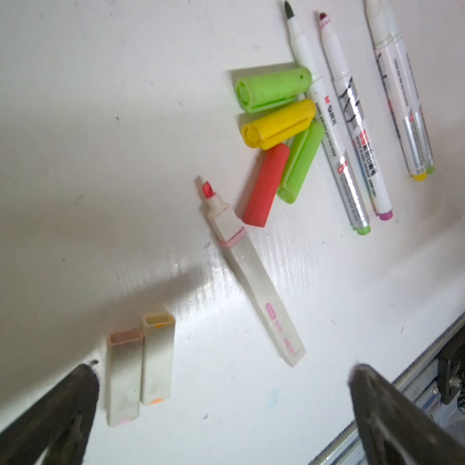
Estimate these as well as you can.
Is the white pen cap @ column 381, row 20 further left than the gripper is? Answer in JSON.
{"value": false}
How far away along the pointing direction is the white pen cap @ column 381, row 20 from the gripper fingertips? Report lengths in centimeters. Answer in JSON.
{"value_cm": 13}
